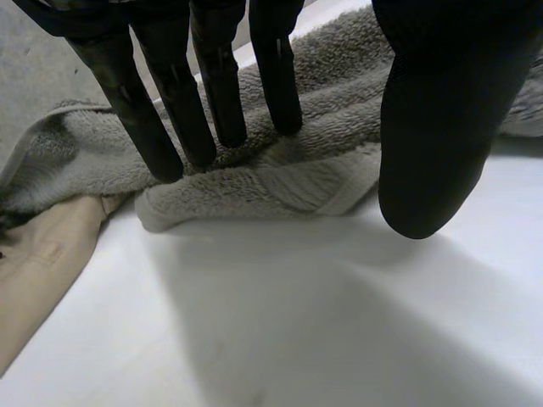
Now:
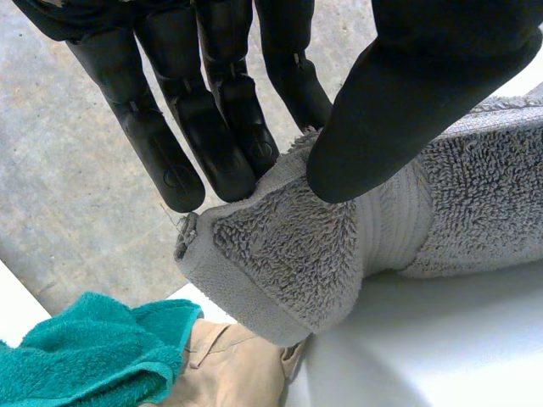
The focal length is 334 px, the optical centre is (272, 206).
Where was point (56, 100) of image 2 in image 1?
out of view
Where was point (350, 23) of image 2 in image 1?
out of view
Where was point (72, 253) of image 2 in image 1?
out of view
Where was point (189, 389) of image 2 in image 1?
[7, 240]
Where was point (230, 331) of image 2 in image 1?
hidden
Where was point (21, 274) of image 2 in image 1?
out of view
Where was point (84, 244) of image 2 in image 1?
out of view
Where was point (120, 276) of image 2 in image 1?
out of view
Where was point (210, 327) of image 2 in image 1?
hidden
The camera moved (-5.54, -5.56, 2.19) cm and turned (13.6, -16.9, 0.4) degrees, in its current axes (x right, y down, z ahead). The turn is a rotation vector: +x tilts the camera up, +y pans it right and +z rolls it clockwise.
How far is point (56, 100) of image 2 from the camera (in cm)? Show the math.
Match in image 1: out of view, so can't triangulate
Depth ≈ 54.0 cm
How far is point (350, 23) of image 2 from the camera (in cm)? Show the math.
Match in image 1: out of view, so can't triangulate
Depth ≈ 64.5 cm
